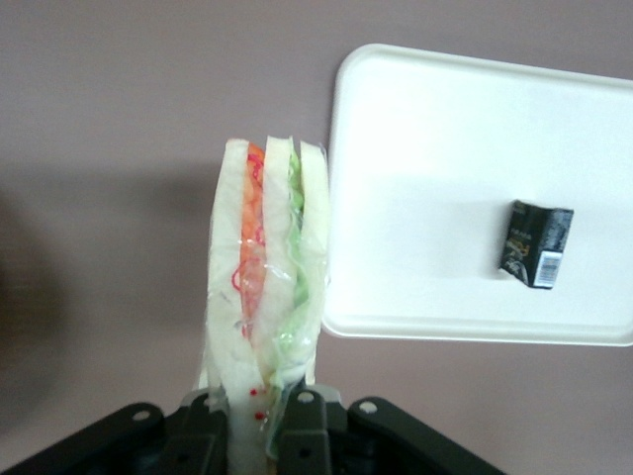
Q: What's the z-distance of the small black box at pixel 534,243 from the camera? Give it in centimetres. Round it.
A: Its depth is about 33 cm.
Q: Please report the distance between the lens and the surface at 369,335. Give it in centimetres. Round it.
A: About 39 cm.
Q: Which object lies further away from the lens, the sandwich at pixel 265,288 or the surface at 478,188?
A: It's the surface at 478,188.
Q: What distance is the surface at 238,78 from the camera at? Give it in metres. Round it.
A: The depth is 0.32 m.
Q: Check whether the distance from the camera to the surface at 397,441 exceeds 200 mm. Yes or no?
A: no
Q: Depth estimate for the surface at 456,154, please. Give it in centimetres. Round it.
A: I'd say 36 cm.
